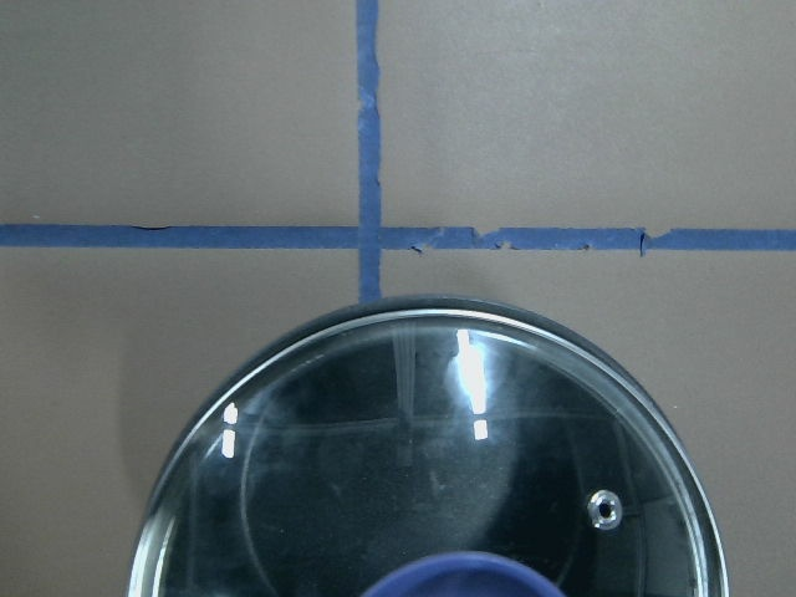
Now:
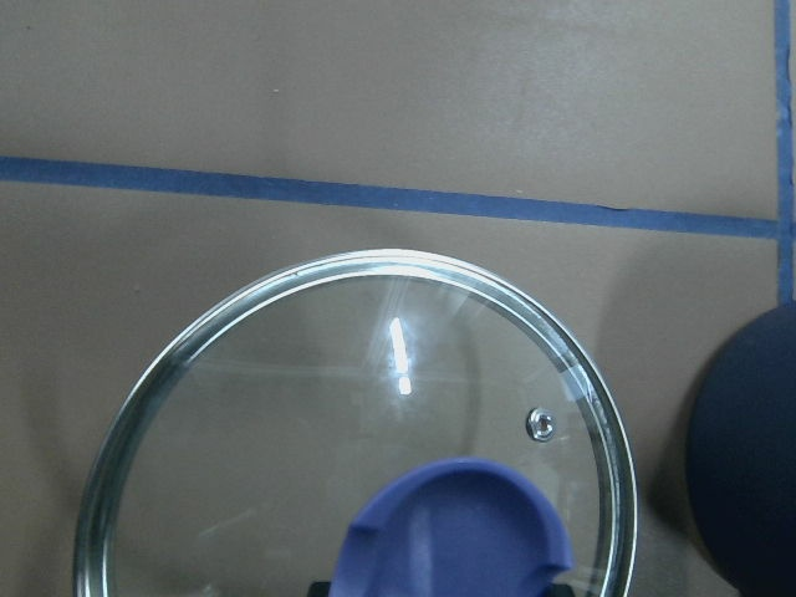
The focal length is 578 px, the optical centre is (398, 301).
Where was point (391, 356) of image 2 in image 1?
out of view
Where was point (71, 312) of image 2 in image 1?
out of view
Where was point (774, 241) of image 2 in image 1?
[353, 251]
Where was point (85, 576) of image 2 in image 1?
out of view
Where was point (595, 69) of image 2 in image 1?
[123, 74]
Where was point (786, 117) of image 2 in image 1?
[371, 106]
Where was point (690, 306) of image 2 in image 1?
[244, 331]
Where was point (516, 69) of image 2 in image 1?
[31, 84]
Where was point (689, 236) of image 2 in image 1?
[243, 253]
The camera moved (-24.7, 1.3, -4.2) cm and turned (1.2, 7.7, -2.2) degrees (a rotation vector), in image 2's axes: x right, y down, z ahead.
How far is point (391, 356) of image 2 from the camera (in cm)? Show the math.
Same point in image 1: out of view, so can't triangulate
Depth by eye: about 23.2 cm
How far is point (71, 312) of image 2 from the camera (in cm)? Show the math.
Same point in image 1: out of view, so can't triangulate
Depth by eye: about 23.4 cm
